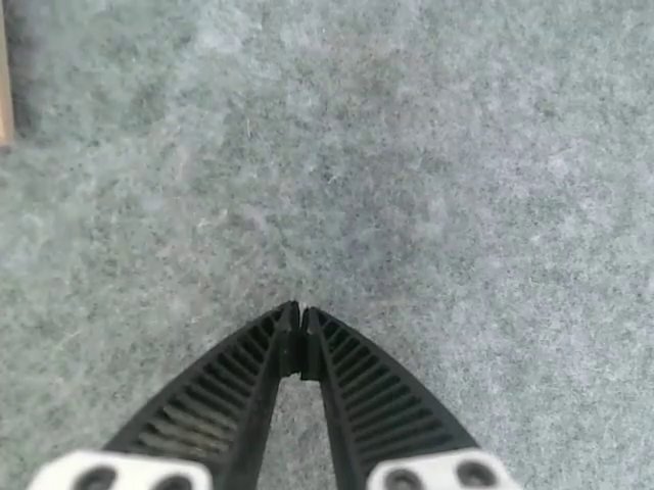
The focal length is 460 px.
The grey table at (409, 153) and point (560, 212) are 6.4 centimetres apart.
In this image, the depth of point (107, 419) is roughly 12.3 centimetres.
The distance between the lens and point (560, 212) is 17.2 centimetres.
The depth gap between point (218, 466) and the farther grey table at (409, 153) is 7.9 centimetres.
